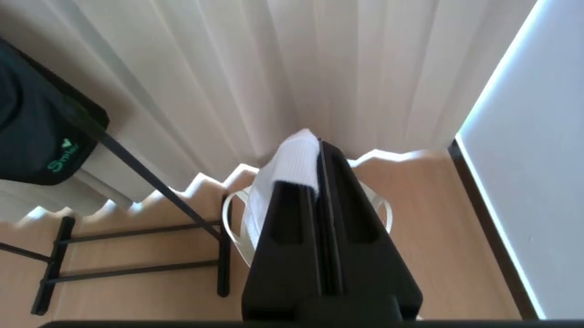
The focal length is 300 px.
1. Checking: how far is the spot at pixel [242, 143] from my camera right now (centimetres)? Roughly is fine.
113 centimetres.
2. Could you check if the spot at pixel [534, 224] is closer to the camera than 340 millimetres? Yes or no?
No.
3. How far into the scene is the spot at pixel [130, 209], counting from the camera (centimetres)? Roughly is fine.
137 centimetres.
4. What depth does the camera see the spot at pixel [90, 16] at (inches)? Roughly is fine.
25 inches.
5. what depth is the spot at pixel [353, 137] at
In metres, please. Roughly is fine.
1.14 metres.
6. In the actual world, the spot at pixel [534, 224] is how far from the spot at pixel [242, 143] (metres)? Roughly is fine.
0.95 metres.
